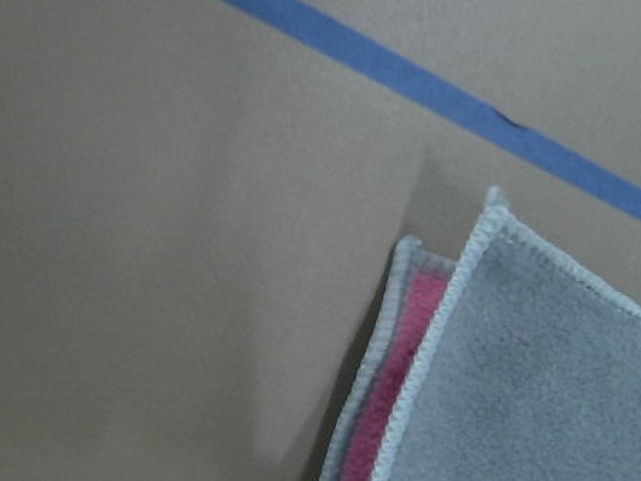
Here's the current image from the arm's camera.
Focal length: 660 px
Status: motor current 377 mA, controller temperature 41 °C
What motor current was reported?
The reported motor current was 377 mA.
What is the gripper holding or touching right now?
No gripper can be seen in the photo, and nothing appears to be held.
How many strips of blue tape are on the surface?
Just one
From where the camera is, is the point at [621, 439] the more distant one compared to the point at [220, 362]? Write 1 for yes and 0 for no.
1
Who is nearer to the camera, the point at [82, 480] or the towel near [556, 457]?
point at [82, 480]
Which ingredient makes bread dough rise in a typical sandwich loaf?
Yeast
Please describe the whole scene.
A plain grey-brown surface fills most of the view, with a blue strip running diagonally across the top right. At the lower right is soft grey-blue fabric with pale stitched edges, and a pink piece or layer with similar edging shows beneath it.
